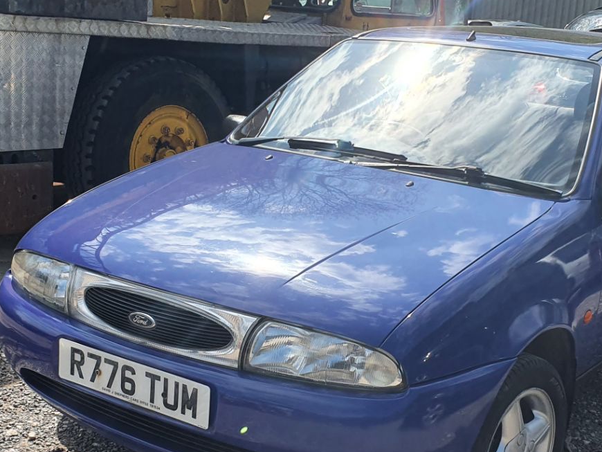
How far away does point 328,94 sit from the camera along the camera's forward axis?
432 cm

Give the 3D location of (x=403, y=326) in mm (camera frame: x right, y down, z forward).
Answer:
(280, 275, 2713)

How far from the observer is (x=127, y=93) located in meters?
6.41

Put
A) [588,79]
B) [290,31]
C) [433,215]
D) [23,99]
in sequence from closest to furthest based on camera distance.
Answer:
[433,215], [588,79], [23,99], [290,31]

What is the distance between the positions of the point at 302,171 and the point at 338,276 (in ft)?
3.04

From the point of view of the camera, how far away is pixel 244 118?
4.53 metres

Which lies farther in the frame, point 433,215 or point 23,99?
point 23,99

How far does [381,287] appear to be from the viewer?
2.84m

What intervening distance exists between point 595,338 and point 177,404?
157 centimetres

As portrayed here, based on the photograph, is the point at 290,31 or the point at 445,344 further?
the point at 290,31

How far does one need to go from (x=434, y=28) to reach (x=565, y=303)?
173 centimetres

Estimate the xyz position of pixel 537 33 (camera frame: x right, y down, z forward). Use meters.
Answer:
(1.07, -0.87, 4.50)

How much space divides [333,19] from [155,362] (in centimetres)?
659

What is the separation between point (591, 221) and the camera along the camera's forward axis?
3474 mm

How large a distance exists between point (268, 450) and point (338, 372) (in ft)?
0.95

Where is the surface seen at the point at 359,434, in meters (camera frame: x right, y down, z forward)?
(0.16, 0.56, 2.65)

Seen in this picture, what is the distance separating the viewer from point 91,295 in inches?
123

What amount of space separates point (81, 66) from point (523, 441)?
389 centimetres

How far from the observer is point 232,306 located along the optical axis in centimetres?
282

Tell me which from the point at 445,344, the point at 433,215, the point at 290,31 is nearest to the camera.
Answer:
the point at 445,344

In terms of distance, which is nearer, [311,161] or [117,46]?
[311,161]

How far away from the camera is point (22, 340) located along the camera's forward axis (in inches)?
129

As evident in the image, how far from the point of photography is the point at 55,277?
325 centimetres
